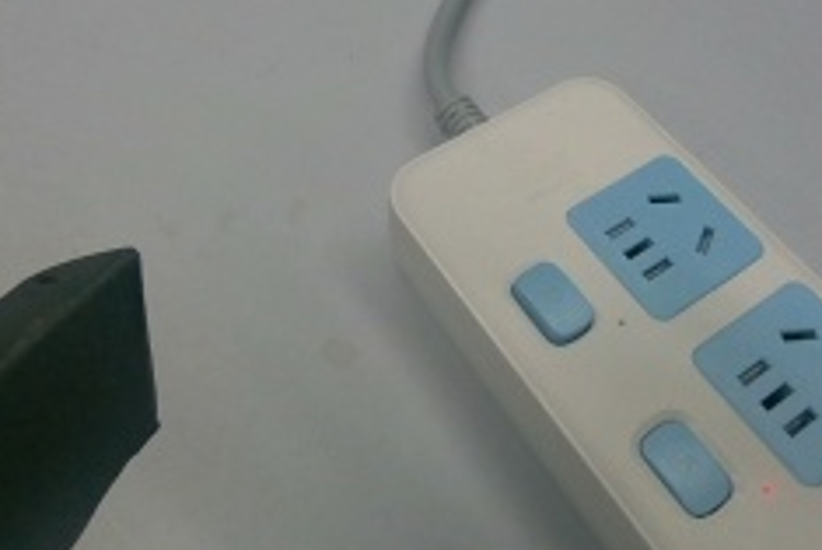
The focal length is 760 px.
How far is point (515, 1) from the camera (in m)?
0.259
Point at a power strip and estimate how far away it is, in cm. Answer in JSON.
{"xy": [606, 352], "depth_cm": 15.9}
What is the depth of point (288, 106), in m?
0.234
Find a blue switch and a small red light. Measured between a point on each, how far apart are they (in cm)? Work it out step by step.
Blue switch: pixel (687, 464), depth ≈ 14.7 cm
Small red light: pixel (767, 481), depth ≈ 14.5 cm
Gap across the image ≈ 1.5 cm
Depth gap = 14.7 − 14.5 = 0.2 cm
Total distance = √(gap across the image² + depth gap²) = √(1.5² + 0.2²) = 1.5 cm
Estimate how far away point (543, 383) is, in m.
0.156
